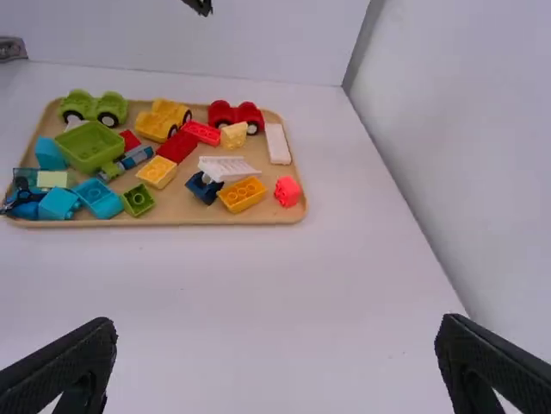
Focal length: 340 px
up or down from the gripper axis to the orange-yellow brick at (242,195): down
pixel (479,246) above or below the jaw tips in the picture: above
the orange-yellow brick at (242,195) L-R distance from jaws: 48 mm left
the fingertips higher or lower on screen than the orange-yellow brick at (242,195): lower
